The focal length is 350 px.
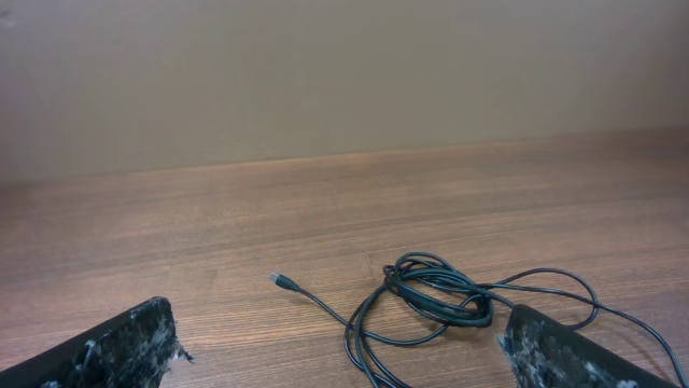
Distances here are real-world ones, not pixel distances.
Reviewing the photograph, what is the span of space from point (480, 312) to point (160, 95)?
542mm

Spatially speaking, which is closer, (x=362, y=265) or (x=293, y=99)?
(x=362, y=265)

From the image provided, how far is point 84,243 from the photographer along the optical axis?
0.421m

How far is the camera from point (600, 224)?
1.379 ft

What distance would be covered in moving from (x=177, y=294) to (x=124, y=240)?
139 millimetres

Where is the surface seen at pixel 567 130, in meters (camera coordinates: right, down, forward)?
(0.432, -0.125, 0.672)

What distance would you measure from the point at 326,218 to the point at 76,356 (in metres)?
0.390

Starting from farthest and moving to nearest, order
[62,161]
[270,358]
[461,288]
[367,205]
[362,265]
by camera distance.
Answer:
[62,161]
[367,205]
[362,265]
[461,288]
[270,358]

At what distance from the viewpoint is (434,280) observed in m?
0.339

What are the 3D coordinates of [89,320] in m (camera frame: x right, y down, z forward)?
(-0.234, 0.115, 0.317)

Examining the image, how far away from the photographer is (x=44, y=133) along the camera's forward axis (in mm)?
550

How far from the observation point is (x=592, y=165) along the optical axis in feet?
1.841

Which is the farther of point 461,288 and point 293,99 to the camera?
point 293,99

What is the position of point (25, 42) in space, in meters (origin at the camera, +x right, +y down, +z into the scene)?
(-0.452, -0.215, 0.489)

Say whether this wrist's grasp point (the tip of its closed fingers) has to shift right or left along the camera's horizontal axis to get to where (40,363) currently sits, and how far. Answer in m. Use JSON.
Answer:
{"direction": "left", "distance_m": 0.051}

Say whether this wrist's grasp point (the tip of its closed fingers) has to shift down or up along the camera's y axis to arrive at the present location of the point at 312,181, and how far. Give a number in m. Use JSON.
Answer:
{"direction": "up", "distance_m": 0.055}

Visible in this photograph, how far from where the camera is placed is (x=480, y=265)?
1.196 ft

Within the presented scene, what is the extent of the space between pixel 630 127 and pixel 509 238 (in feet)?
1.668

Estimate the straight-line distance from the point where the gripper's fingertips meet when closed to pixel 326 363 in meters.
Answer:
0.203

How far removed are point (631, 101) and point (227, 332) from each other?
2.614 ft

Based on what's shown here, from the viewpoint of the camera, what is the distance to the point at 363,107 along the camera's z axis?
0.597 metres

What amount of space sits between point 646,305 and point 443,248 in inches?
7.28

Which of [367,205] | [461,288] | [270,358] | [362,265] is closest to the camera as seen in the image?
[270,358]

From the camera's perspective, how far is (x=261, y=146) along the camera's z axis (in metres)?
0.608

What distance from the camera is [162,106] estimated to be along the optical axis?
1.822 ft

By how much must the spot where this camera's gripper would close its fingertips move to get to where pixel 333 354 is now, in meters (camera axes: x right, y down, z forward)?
(-0.009, 0.094, 0.185)
